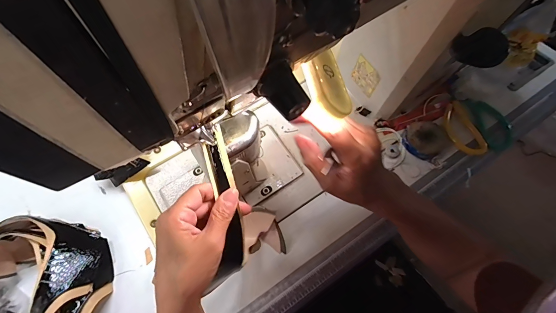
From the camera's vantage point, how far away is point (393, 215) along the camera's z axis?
313 mm

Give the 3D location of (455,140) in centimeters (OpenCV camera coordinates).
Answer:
(28.3, -2.5, 47.7)

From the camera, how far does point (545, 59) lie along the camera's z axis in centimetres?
54.0

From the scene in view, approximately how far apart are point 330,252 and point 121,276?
299 mm

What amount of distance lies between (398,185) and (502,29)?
0.33 metres

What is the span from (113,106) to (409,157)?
44.7 centimetres

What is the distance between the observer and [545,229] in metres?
1.23

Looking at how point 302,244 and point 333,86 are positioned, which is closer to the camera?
point 333,86

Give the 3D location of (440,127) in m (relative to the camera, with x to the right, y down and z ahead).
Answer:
(0.262, -0.047, 0.482)

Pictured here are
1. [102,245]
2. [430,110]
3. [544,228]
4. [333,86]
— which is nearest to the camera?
[333,86]

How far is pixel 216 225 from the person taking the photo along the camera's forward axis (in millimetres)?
266

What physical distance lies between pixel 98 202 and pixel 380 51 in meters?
0.47

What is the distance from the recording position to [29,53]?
0.293 feet

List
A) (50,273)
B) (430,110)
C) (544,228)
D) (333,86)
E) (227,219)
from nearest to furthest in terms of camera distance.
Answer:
(333,86) → (227,219) → (50,273) → (430,110) → (544,228)

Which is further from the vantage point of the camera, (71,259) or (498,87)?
(498,87)

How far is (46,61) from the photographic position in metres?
0.09

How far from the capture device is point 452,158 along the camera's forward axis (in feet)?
1.55

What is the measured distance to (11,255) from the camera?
41.8 centimetres

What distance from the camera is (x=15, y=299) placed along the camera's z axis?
0.40 metres

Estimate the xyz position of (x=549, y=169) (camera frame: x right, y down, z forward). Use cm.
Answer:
(113.6, 5.5, 125.3)

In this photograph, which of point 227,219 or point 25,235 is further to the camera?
point 25,235

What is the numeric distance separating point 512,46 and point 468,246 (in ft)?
0.97

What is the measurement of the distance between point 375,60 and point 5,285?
23.55 inches
